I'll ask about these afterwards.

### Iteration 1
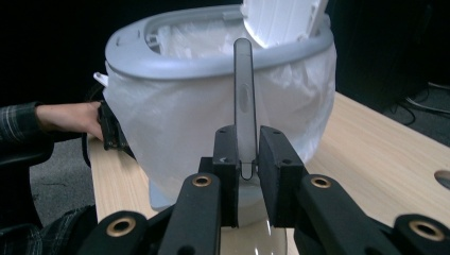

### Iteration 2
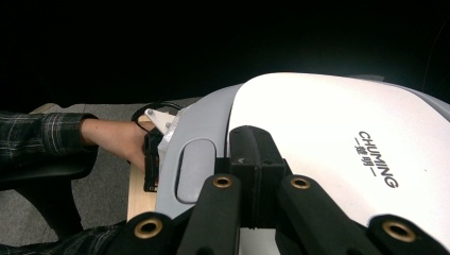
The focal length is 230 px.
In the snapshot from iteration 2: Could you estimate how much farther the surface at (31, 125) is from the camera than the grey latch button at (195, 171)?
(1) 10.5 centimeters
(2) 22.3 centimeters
2

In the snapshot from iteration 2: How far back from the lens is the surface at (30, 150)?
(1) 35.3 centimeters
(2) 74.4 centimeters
1

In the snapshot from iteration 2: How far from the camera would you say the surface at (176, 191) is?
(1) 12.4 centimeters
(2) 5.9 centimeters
1

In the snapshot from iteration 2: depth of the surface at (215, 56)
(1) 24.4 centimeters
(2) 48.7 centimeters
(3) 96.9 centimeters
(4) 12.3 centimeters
3

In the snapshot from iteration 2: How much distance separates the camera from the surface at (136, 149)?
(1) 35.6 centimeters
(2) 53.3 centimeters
1

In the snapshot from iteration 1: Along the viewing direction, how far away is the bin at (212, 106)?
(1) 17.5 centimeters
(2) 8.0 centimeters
1

